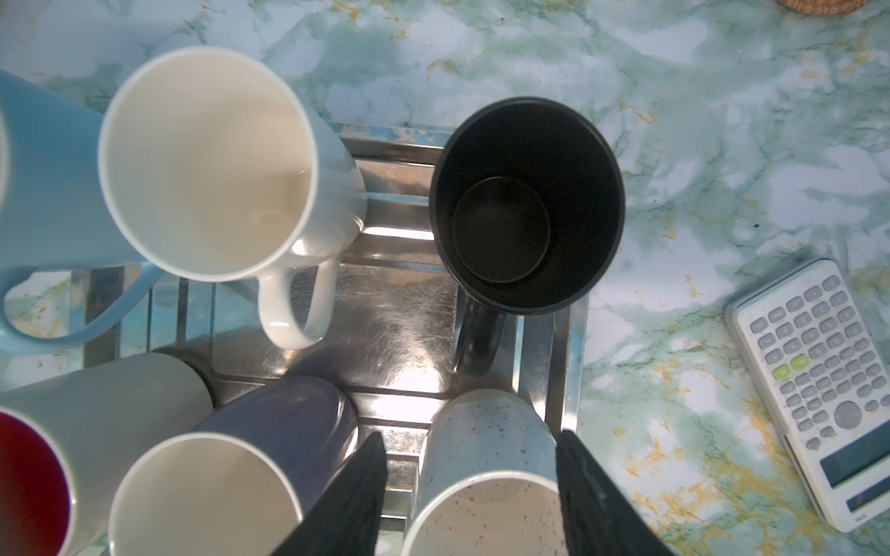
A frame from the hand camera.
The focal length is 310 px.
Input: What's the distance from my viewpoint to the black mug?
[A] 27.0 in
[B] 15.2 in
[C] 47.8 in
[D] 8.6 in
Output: D
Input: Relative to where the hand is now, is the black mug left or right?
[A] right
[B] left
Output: A
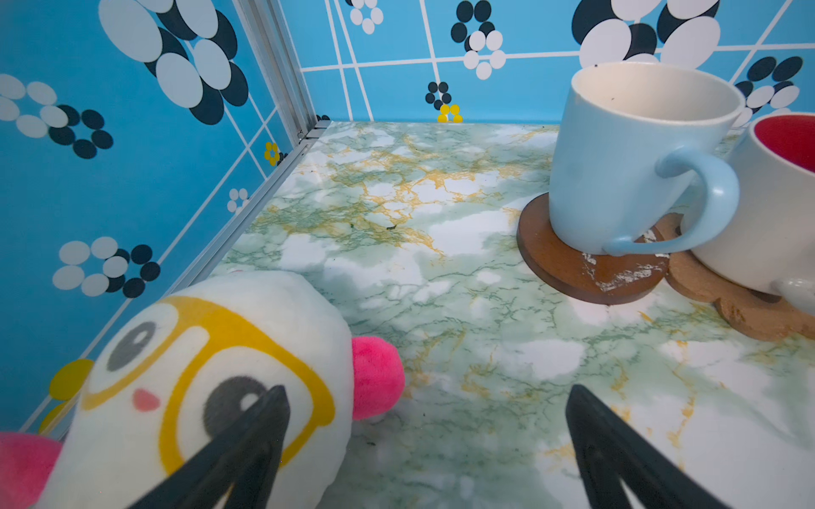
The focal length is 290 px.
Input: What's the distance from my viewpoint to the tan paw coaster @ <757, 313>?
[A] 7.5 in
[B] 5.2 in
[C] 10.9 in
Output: A
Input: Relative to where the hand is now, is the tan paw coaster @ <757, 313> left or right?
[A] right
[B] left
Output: A
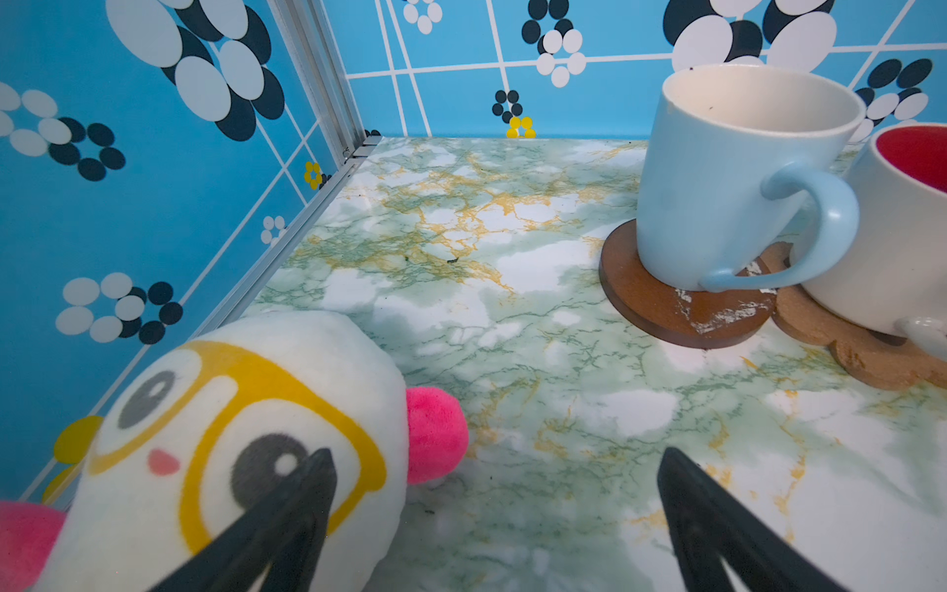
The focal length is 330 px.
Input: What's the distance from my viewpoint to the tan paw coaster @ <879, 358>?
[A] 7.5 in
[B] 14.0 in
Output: A
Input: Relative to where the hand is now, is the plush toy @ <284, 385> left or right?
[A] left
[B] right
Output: A
